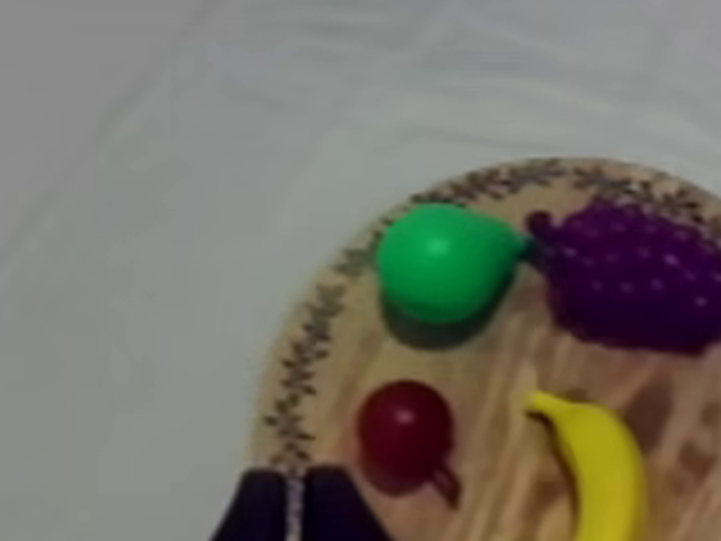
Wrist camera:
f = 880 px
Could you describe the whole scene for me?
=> Four shiny, toy-like fruits sit on a round wooden board with a dark leafy pattern around its rim. The board rests on a pale, slightly wrinkled surface, and the dark tips of a gripper show at the bottom edge. The picture is a little blurry.
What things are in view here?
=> There is a green pear, a bunch of purple grapes, a small round red fruit with a stem, a yellow banana, a round wooden board, a pale surface beneath it and dark gripper tips.
Depth to pixel (110, 303), please. Report lengths in centimetres. Digits only.
=> 63.2
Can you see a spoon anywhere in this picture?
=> No, there is no spoon in view.
Is the banana at (599, 528) more than 19 cm from where the picture was taken? True or false?
=> True
